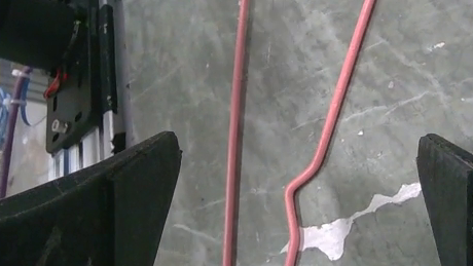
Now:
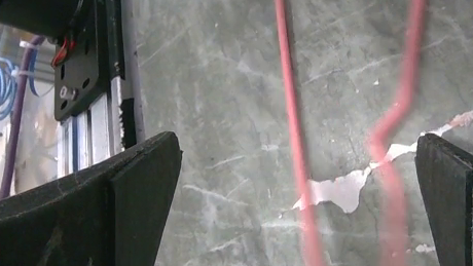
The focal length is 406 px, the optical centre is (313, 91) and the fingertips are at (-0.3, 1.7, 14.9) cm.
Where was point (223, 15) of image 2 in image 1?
[214, 56]
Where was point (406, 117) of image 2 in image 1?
[388, 169]
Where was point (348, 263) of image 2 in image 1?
out of view
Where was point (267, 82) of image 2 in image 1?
[256, 126]
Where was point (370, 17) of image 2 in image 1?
[355, 68]
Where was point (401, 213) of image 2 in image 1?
[384, 263]
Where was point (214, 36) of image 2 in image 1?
[205, 76]
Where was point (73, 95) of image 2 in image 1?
[65, 128]
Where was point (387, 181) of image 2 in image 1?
[370, 230]
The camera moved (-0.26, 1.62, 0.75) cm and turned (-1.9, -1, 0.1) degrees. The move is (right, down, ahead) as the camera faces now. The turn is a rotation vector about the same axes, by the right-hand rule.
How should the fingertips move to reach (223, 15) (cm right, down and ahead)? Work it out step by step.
Same point in image 1: (214, 56)
Lens distortion: small
Corrected for the turn = (214, 56) rotated by (1.9, 1, -0.1) degrees = (221, 43)
Shift in y = 43 − 15 = 28 px
Pixels from centre = 43 − 91 = -48 px
Depth = (focal length × move down − pixels from centre × move ahead) ÷ shift = (406 × 1.62 − (-48) × 0.75) ÷ 28 = (657.72 − (-36)) ÷ 28 = 693.72 ÷ 28 = 24.8 cm
Right of the camera = (x − centre x) × depth ÷ focal length = (223 − 313) × 24.8 ÷ 406 = -5.5 cm
Down from the camera = (y − centre y) × depth ÷ focal length = (15 − 91) × 24.8 ÷ 406 = -4.6 cm
Offset = (right, down, depth) − fingertips = (-5.5, -4.6, 24.8) − (-0.3, 1.7, 14.9) = (-5.2, -6.3, 9.9) cm
Between the fingers? no
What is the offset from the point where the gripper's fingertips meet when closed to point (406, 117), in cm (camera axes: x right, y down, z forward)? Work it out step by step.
Same point in image 1: (388, 169)
Lens distortion: small
Corrected for the turn = (388, 169) rotated by (1.9, 1, -0.1) degrees = (395, 155)
Shift in y = 155 − 117 = 38 px
Pixels from centre = 155 − 91 = 64 px
Depth = (focal length × move down − pixels from centre × move ahead) ÷ shift = (406 × 1.62 − 64 × 0.75) ÷ 38 = (657.72 − 48) ÷ 38 = 609.72 ÷ 38 = 16.0 cm
Right of the camera = (x − centre x) × depth ÷ focal length = (406 − 313) × 16.0 ÷ 406 = 3.7 cm
Down from the camera = (y − centre y) × depth ÷ focal length = (117 − 91) × 16.0 ÷ 406 = 1.0 cm
Offset = (right, down, depth) − fingertips = (3.7, 1.0, 16.0) − (-0.3, 1.7, 14.9) = (4.0, -0.7, 1.1) cm
Between the fingers? maybe
